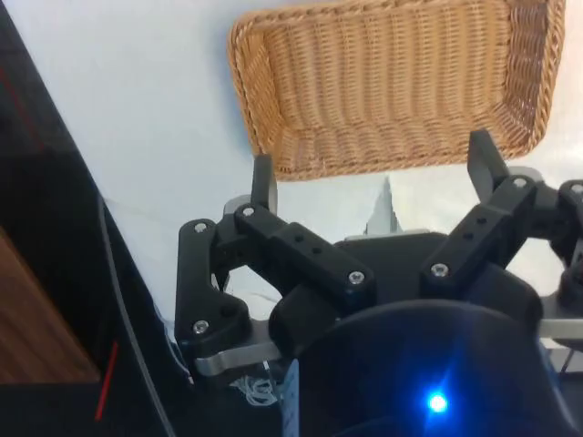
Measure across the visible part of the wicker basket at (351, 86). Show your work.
Physical span ≈ 29.5 cm
Edge pixels: (239, 99), (557, 65)
Span in pixels = sqrt((557 - 239)^2 + (99 - 65)^2) = 320 px
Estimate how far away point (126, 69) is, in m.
0.59
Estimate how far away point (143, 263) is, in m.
0.82
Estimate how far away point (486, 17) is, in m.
0.53
